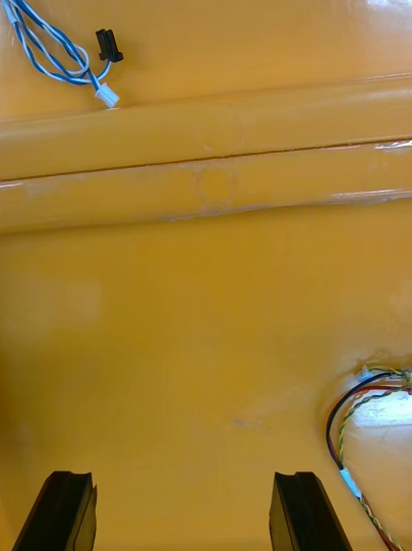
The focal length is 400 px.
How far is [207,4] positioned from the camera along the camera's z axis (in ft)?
0.513

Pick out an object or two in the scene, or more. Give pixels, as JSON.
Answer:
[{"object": "red-yellow cable", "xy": [347, 479]}]

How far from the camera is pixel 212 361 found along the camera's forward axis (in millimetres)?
209

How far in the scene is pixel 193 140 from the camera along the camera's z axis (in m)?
0.168

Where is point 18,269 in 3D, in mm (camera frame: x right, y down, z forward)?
(-91, -3, 191)

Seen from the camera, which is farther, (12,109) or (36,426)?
(36,426)

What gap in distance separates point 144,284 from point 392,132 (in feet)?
0.410

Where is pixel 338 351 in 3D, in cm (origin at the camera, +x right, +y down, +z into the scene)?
(6.8, 3.9, 20.8)

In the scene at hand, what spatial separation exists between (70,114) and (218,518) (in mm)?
244

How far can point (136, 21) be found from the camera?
0.158 meters

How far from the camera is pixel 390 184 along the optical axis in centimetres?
17.6

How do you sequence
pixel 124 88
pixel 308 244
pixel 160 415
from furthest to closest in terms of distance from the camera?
pixel 160 415 → pixel 308 244 → pixel 124 88

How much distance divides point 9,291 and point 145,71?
12.1 cm

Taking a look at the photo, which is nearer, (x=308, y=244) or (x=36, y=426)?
(x=308, y=244)

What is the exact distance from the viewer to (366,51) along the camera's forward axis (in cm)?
16.3

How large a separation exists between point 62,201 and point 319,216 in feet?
0.378

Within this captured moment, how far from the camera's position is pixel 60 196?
175 millimetres

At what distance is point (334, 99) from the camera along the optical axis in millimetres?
165
